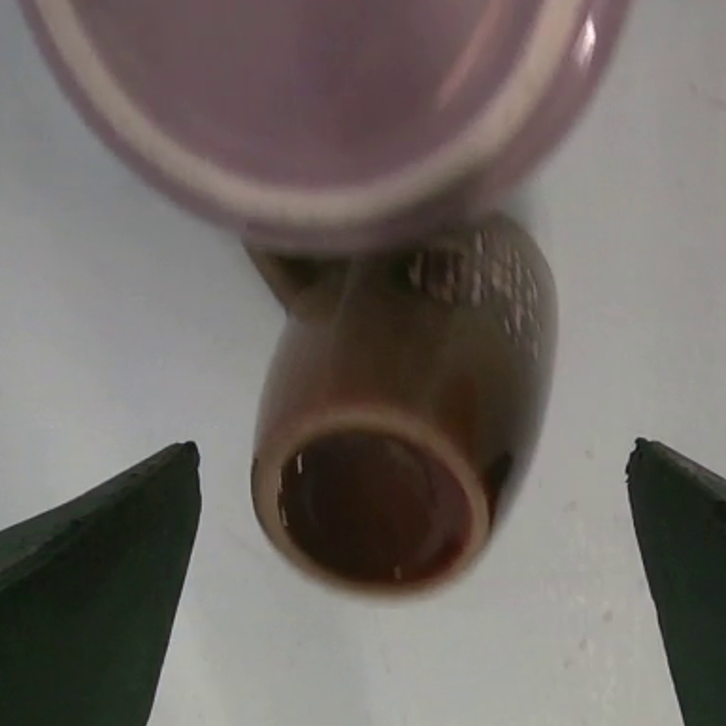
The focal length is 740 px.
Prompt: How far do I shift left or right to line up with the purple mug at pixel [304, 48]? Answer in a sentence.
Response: I'd say 0.5in to the left.

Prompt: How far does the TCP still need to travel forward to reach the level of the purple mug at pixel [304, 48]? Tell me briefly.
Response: 0.4in in the pointing direction.

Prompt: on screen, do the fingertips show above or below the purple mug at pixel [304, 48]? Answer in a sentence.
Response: The fingertips appear below the purple mug at pixel [304, 48] in the image.

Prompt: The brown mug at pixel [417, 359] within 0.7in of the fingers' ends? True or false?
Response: false

